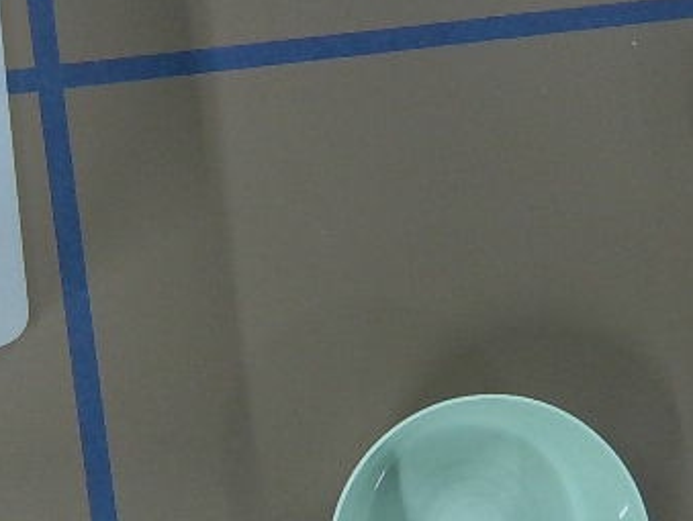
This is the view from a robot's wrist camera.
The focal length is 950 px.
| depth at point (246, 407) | 38.1 cm |
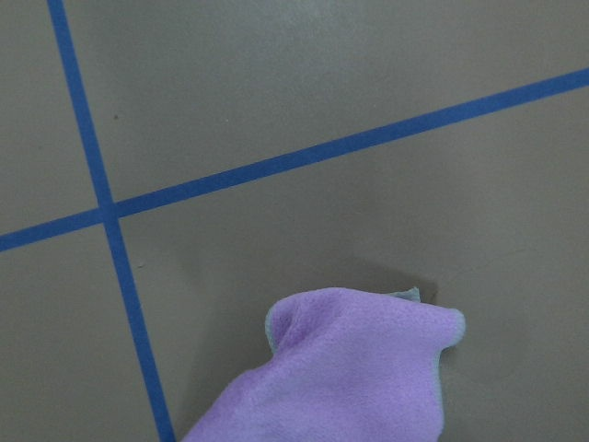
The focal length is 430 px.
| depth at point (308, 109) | 26.2 cm |
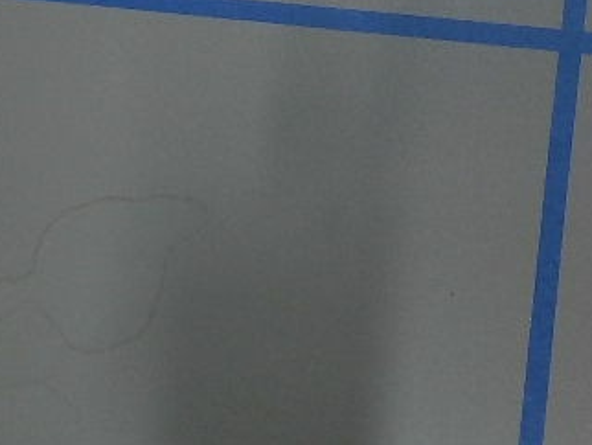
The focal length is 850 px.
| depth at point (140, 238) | 39.6 cm |
